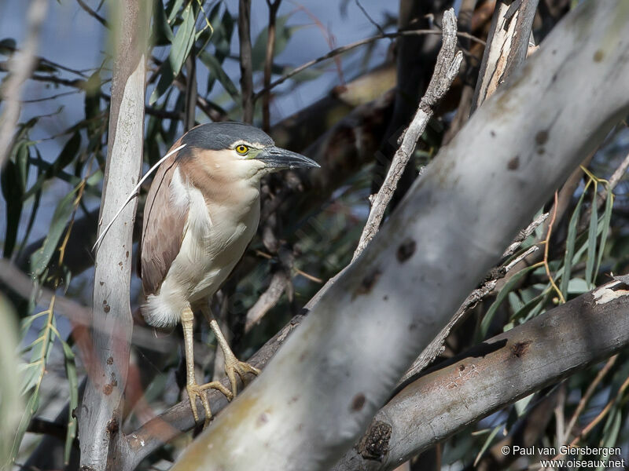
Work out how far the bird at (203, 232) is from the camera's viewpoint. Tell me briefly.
It's 4.5 ft away.
